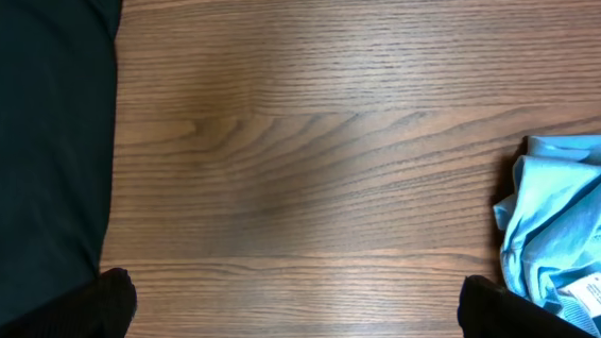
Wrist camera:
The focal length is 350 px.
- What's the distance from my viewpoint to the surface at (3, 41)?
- ~25.9 cm
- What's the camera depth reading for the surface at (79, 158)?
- ~28.0 cm
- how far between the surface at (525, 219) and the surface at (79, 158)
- ~36.4 cm
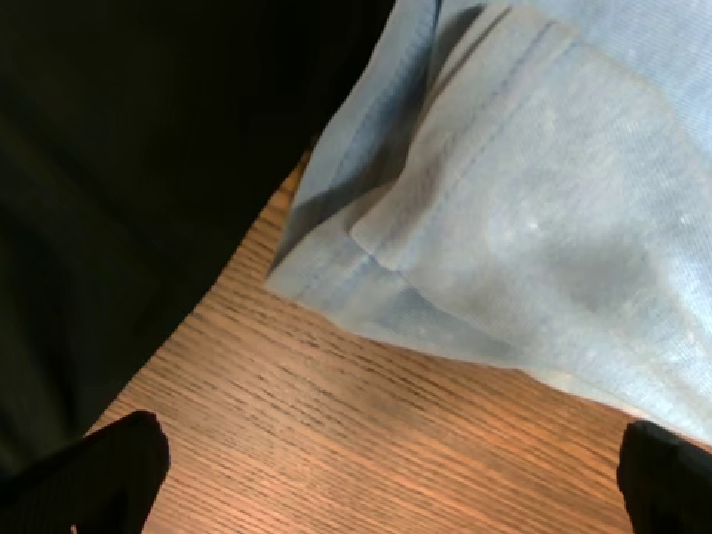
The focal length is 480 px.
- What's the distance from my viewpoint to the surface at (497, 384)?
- ~15.9 cm
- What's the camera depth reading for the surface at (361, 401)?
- ~16.6 cm
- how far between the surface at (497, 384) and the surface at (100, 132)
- ~14.0 cm
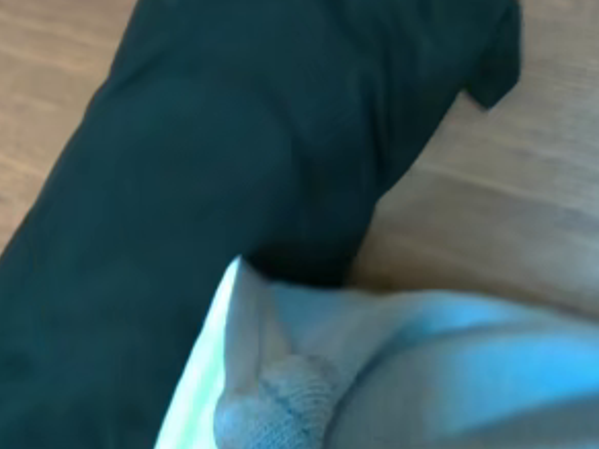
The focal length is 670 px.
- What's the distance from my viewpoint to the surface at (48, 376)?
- ~32.5 cm
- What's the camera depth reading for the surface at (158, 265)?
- ~31.4 cm
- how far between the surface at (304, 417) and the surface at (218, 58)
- ~24.9 cm
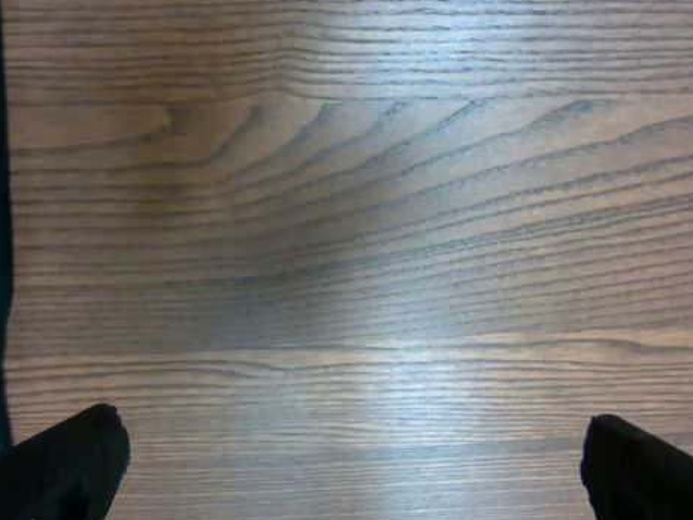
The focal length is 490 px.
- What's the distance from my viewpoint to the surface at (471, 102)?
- ~21.4 cm
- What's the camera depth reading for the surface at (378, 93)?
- ~21.1 cm
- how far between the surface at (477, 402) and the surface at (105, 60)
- ~25.0 cm
